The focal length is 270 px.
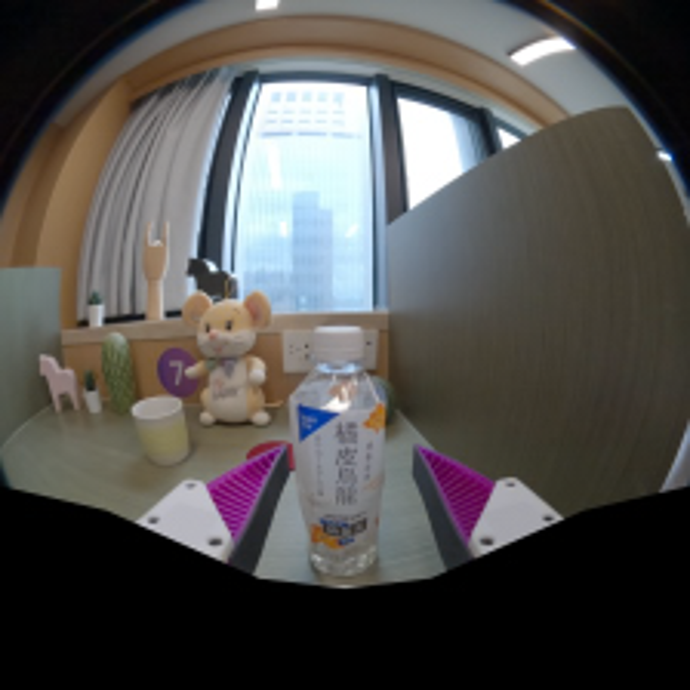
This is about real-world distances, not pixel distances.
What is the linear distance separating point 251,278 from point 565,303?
119.0cm

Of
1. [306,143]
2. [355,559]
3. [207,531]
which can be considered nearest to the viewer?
[207,531]

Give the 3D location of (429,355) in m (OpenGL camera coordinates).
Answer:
(0.132, -0.018, -0.413)

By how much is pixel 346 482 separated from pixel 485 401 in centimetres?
19.9

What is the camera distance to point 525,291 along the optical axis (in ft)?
0.657

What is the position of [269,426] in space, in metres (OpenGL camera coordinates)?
(-0.146, -0.157, -0.484)

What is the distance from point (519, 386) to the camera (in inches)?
8.48

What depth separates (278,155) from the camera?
1.064 metres

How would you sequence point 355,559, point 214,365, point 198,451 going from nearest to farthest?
point 355,559 < point 198,451 < point 214,365

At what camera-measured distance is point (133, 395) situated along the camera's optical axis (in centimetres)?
48.0

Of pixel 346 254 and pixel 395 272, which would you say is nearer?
pixel 395 272

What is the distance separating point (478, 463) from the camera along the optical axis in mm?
275

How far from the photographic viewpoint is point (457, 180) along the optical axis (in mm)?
270

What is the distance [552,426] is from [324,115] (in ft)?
5.314

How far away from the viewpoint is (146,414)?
0.341 metres

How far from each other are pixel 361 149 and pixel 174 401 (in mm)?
1419

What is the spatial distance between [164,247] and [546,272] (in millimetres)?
808

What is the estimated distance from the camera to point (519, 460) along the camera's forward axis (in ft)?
0.675

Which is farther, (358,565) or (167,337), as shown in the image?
(167,337)

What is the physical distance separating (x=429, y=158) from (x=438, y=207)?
1.238m

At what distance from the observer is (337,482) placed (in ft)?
0.494

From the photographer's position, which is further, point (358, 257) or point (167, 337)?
point (358, 257)

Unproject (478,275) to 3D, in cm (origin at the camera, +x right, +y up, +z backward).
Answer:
(15.0, 7.7, -27.1)
